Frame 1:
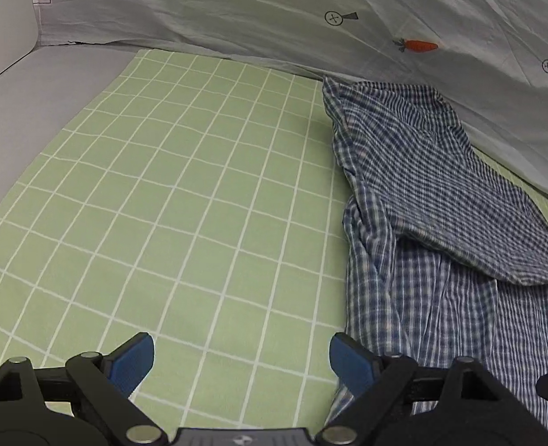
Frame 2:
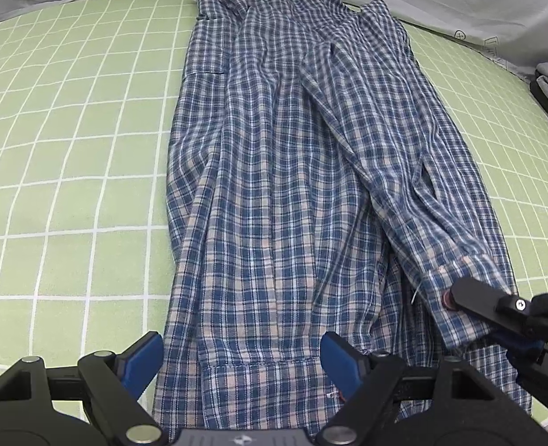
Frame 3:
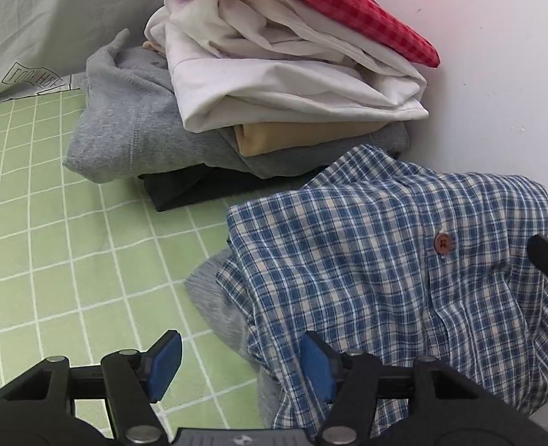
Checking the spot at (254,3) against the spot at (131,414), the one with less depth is the spot at (131,414).
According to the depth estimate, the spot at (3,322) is 18.7 cm from the camera.
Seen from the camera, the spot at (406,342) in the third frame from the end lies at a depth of 24.0 cm.
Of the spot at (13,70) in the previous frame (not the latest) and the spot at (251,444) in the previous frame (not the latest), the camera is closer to the spot at (251,444) in the previous frame (not the latest).
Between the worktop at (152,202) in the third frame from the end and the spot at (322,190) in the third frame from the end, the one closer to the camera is the worktop at (152,202) in the third frame from the end.
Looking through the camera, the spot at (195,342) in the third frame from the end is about 23.2 cm away.
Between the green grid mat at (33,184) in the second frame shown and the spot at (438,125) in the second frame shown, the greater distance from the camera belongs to the spot at (438,125) in the second frame shown.
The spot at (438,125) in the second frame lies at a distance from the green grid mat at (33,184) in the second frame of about 37.3 cm.
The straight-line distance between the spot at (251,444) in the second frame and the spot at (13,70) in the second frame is 44.5 cm.
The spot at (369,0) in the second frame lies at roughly 49.8 cm from the camera.
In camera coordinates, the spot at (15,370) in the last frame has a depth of 16.8 cm.
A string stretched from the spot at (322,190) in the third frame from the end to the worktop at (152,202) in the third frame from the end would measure 17.7 cm.
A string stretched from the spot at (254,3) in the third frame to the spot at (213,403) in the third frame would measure 28.3 cm.
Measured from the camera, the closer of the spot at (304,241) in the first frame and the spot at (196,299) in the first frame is the spot at (196,299) in the first frame.
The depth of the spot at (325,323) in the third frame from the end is 26.6 cm.
